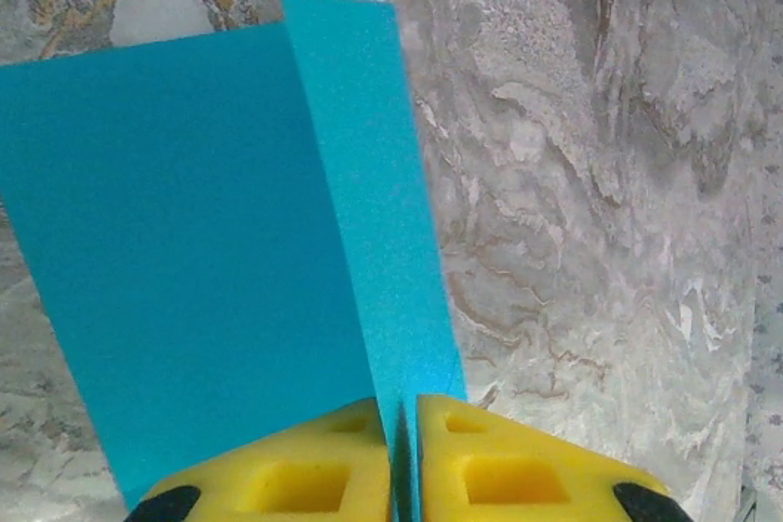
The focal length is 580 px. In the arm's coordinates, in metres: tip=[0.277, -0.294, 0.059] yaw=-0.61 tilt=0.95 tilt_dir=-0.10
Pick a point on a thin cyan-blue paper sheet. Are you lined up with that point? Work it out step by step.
Thin cyan-blue paper sheet: pixel (215, 196)
Going straight down, the gripper lands at: (287, 387)
Offset right in the picture: about -0.014 m
Offset up in the picture: about 0.036 m
Picture right, in the arm's axes = (cos(yaw), sin(yaw)) = (cos(-0.61), sin(-0.61)) = (0.820, -0.573)
Picture up, in the arm's axes = (-sin(yaw), cos(yaw)) = (0.573, 0.820)
Move = offset right * picture right + offset up * picture up = -0.014 * (0.820, -0.573) + 0.036 * (0.573, 0.820) = (0.009, 0.038) m
New position = tip + move = (0.277, -0.294) + (0.009, 0.038) = (0.286, -0.256) m
Distance to move = sqrt(0.009^2 + 0.038^2) = 0.039 m
Lined up (within 0.02 m)? 0.039 >= 0.02, so no
